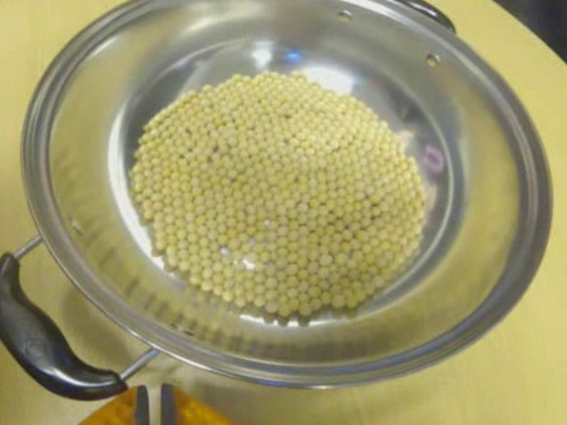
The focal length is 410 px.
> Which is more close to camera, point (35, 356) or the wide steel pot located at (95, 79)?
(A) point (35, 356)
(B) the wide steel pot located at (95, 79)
(A)
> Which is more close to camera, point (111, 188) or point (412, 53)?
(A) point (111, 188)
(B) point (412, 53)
(A)
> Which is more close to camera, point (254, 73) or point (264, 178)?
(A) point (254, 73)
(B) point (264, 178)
(B)
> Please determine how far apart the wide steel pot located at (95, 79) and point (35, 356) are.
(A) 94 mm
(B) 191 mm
(B)
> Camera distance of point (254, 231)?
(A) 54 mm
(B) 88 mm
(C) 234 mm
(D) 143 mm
(C)
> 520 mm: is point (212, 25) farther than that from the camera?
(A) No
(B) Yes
(A)
